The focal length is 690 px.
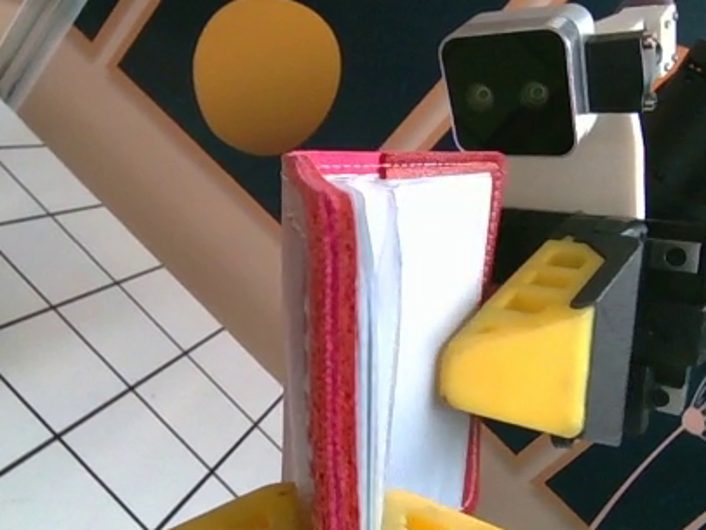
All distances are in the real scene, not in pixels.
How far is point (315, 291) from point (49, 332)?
1.853 feet

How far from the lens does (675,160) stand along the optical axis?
27.3 centimetres

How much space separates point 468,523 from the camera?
0.263 ft

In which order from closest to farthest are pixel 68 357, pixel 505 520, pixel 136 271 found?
pixel 68 357
pixel 136 271
pixel 505 520

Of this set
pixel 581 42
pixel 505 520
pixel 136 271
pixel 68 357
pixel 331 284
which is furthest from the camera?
pixel 505 520

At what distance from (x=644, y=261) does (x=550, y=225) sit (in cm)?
3.1

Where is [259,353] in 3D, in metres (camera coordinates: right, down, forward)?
(-0.114, 0.108, 0.834)

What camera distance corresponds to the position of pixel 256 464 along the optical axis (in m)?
0.631

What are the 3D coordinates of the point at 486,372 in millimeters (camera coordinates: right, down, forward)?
(32, 26, 169)

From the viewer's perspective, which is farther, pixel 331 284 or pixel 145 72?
pixel 145 72

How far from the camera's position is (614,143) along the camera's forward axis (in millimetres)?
223

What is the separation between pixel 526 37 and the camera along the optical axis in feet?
0.676

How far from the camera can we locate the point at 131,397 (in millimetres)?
580

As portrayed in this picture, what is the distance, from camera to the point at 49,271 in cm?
62.4

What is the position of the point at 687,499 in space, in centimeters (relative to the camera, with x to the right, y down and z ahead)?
(35.8, 25.2, 74.5)

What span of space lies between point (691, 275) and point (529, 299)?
66 mm

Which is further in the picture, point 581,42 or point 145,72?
point 145,72

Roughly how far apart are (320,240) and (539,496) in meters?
0.797

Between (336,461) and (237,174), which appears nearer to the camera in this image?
(336,461)

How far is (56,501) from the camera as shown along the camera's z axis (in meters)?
0.452

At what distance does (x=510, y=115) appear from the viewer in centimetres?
22.2

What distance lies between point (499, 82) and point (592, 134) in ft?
0.114

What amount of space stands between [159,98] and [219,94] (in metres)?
0.079
